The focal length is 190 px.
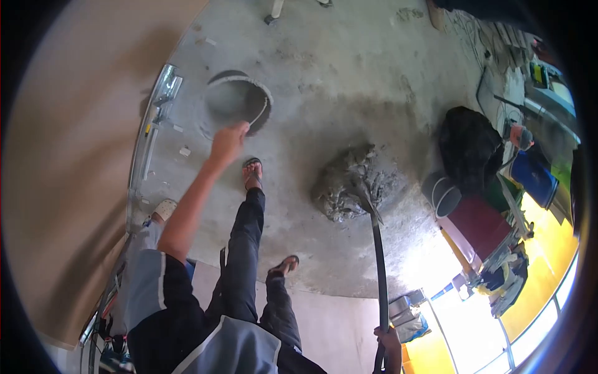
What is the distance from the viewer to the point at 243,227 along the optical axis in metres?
0.681

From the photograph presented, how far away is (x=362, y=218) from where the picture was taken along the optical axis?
3.968 feet

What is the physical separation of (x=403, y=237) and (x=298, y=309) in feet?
3.799

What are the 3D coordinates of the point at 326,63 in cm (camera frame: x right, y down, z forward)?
(15.3, -58.2, 71.0)

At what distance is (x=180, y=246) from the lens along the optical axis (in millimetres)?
332

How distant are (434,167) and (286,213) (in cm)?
104.2

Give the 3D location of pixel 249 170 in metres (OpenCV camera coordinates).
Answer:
(-0.210, -0.113, 0.918)

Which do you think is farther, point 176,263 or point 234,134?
point 234,134

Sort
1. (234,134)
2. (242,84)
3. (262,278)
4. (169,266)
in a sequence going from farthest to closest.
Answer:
(262,278) → (242,84) → (234,134) → (169,266)

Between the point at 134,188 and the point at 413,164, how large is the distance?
1.717 metres

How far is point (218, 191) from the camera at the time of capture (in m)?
1.043

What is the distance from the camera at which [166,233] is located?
329mm

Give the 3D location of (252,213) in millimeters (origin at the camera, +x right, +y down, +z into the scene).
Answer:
(-173, 86, 808)

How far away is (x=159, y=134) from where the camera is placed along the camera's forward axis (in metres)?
0.749

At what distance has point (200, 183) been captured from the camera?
0.406m

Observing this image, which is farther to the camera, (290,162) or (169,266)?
(290,162)

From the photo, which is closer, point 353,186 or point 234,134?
point 234,134

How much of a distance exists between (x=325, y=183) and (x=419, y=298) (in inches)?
103.67

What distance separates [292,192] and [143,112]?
90.7cm

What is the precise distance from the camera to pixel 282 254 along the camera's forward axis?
1321 millimetres

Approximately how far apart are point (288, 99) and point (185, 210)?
654 millimetres

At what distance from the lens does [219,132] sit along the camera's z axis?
1.411 ft

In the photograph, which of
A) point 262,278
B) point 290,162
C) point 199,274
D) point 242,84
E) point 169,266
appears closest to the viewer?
point 169,266
